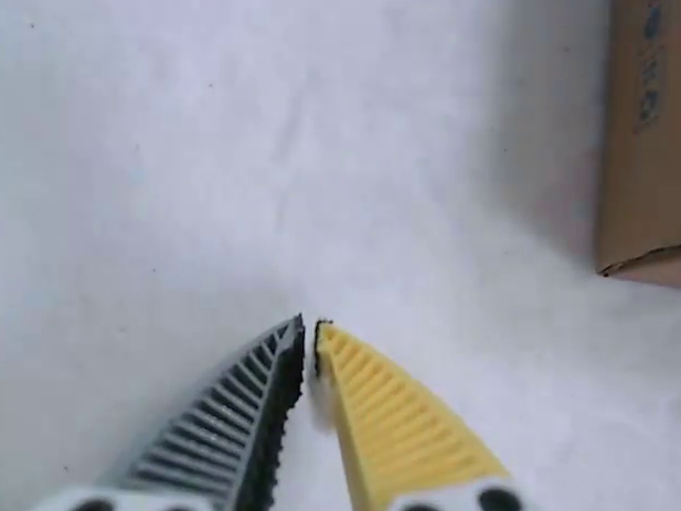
[request] Give me the direct distance from the spot at pixel (481, 421) to the spot at pixel (259, 461). Give it in centimetres. Reply in plain English.
[reply] It's about 7.3 cm.
[request] Of the two, the spot at pixel (608, 350) and the spot at pixel (259, 461), which one is farther back? Reply in plain English.
[reply] The spot at pixel (608, 350), by depth.
[request] Range to the spot at pixel (223, 444) (centimetres)? Reply in plain English.
[reply] 8.9 cm from the camera.
[request] Looking at this photo, what's the depth of the spot at pixel (520, 366) (centimetres)? Reply in plain English.
[reply] It's about 14.1 cm away.
[request] I'm checking: the spot at pixel (0, 185) further than 30 cm from the camera? Yes or no?
[reply] no
[request] The spot at pixel (520, 366) to the spot at pixel (223, 444), how far (centimetres)? Reply in plain English.
[reply] Approximately 8.9 cm.
[request] Range to the spot at pixel (481, 421) (centimetres)? Reply in plain English.
[reply] Maybe 13.9 cm.
